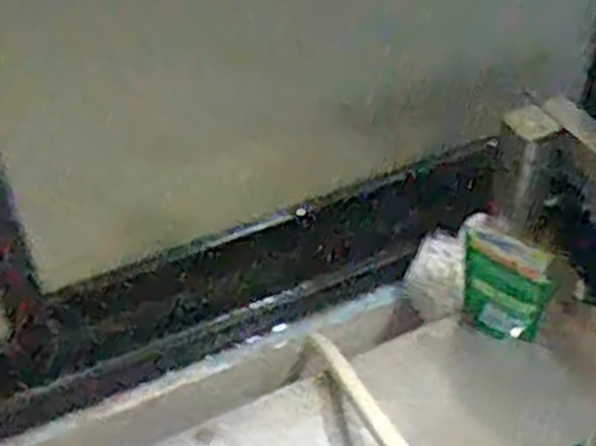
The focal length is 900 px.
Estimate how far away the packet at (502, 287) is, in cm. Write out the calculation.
Opposite edges: (494, 223), (494, 336)
True size: about 11.0 cm
Apparent size = 336 - 223 = 113 px
Depth = focal length * true size / apparent size = 900 * 11.0 / 113 = 87.6 cm
